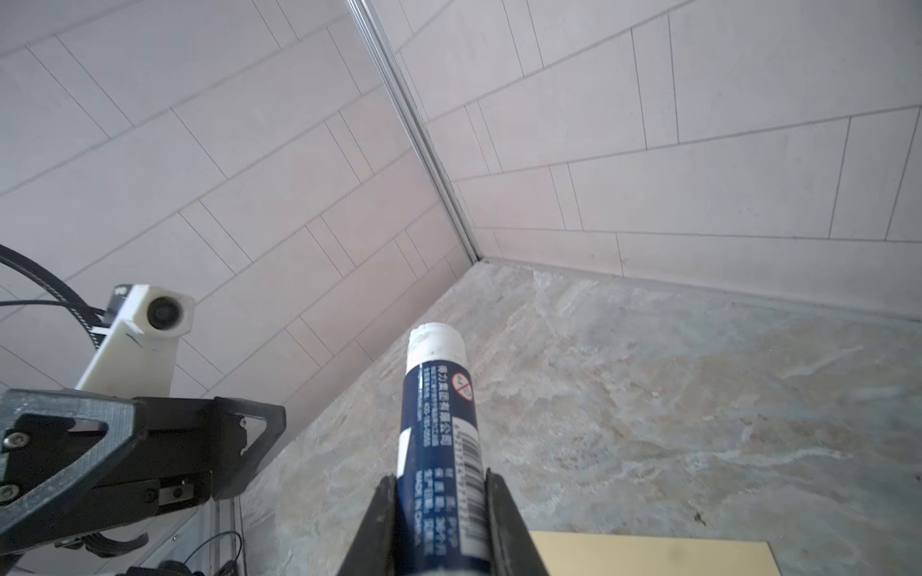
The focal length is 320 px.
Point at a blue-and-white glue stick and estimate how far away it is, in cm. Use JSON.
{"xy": [440, 531], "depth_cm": 7.1}
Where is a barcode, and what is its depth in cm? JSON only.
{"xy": [468, 469], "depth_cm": 8.5}
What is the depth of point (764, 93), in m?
0.326
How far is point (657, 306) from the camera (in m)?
0.483
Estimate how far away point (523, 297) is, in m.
0.651
